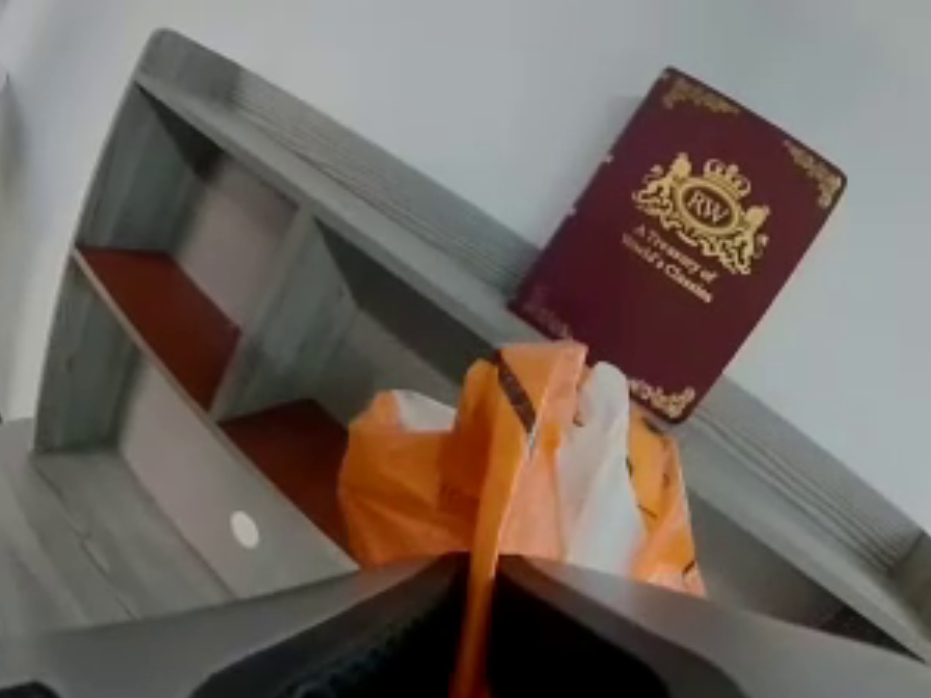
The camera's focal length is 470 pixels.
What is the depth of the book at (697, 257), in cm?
33.7
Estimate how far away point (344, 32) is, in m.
0.450
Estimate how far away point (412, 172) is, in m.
0.426
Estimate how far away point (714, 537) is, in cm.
36.7
